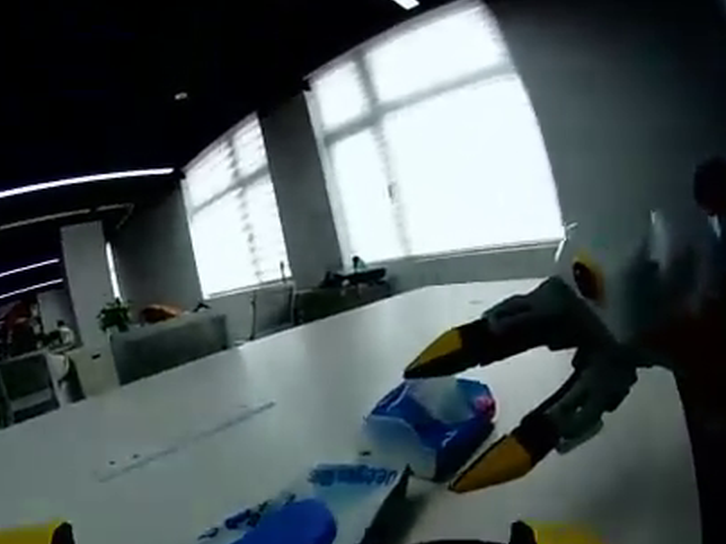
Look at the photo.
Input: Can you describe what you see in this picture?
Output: A gripper with yellow-tipped fingers is reaching toward blue and white packs on a white table in an office with large bright windows.
Input: How long would a straight line from the surface at (548, 501) to the white table at (182, 415) be? Tell me briefly.
Output: Roughly 57.6 cm.
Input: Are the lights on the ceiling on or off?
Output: On
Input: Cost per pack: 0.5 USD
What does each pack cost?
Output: Each pack costs 0.5 USD.
Input: Find the distance between the surface at (218, 180) and the camera. Tell me briefly.
Output: It's roughly 422.1 cm from the lens.
Input: Which is the far one, the small blue pack at (426, 422) or the white table at (182, 415)? Tell me briefly.
Output: Looks like the white table.
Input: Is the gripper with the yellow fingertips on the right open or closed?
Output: Open
Input: The surface at (548, 501) is how far from the camera? Tell me briefly.
Output: I'd estimate 22.6 cm.
